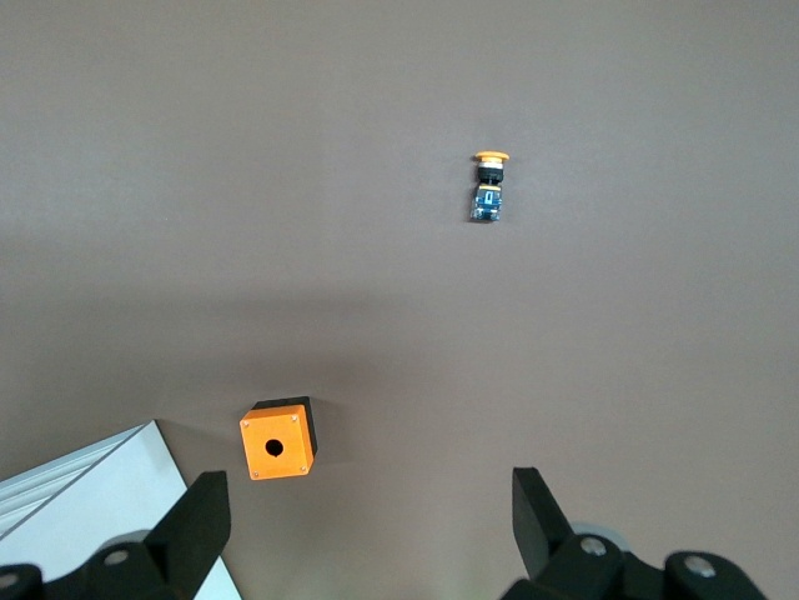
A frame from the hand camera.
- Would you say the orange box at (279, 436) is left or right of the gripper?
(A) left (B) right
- A
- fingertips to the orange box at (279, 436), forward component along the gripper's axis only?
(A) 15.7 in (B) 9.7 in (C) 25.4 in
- A
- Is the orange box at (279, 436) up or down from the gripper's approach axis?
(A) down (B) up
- A
